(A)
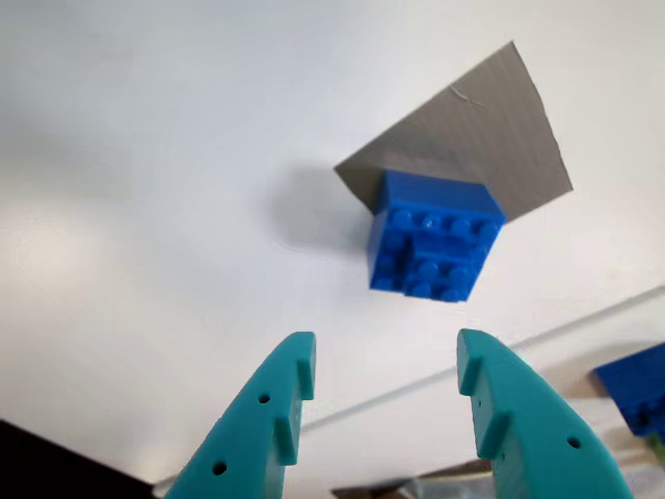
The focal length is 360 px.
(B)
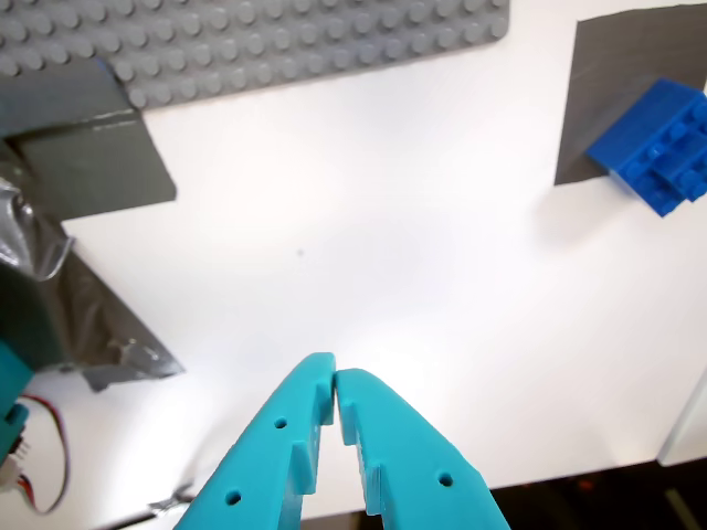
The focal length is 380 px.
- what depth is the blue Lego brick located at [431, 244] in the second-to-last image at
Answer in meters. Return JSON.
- {"result_m": 0.089}
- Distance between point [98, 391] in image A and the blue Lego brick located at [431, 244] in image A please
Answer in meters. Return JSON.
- {"result_m": 0.171}
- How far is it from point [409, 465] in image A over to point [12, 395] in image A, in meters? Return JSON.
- {"result_m": 0.211}
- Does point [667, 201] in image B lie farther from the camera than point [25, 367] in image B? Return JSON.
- {"result": false}
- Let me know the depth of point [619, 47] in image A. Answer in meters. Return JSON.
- {"result_m": 0.082}
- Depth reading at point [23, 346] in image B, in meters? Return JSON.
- {"result_m": 0.152}
